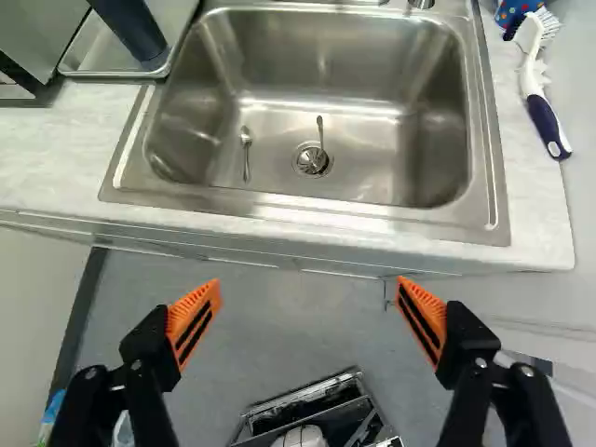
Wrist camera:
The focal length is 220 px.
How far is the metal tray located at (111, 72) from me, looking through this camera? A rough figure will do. Approx. 41cm
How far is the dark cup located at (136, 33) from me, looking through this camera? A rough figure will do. Approx. 37cm
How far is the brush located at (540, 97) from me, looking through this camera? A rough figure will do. Approx. 34cm
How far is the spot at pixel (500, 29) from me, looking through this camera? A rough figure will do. Approx. 41cm
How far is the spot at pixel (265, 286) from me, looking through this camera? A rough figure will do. Approx. 115cm
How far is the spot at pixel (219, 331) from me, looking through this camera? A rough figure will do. Approx. 111cm
